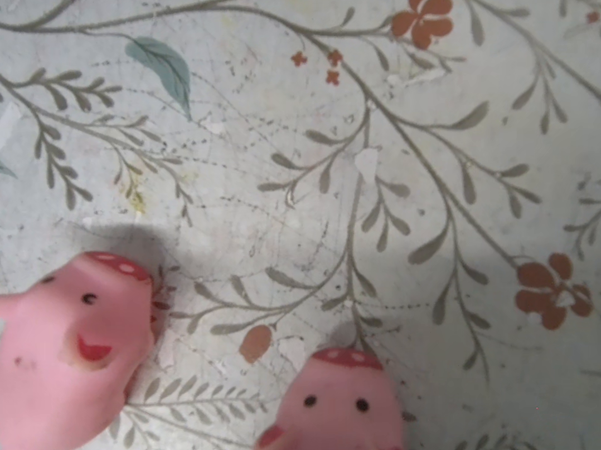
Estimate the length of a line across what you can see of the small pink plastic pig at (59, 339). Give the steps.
Actual size ≈ 3.7 cm
Opposite edges: (36, 283), (98, 433)
Apparent size = √((98 − 36)² + (433 − 283)²) = 162 px
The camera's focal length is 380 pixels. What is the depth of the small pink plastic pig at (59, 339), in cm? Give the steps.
Distance from the camera = focal length × actual size / apparent size = 380 × 3.7 / 162 = 8.7 cm
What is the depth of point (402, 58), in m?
0.101
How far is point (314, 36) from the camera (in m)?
0.103
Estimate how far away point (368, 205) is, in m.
0.102
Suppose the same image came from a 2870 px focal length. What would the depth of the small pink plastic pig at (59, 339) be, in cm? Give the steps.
Distance from the camera = focal length × actual size / apparent size = 2870 × 3.7 / 162 = 65.5 cm
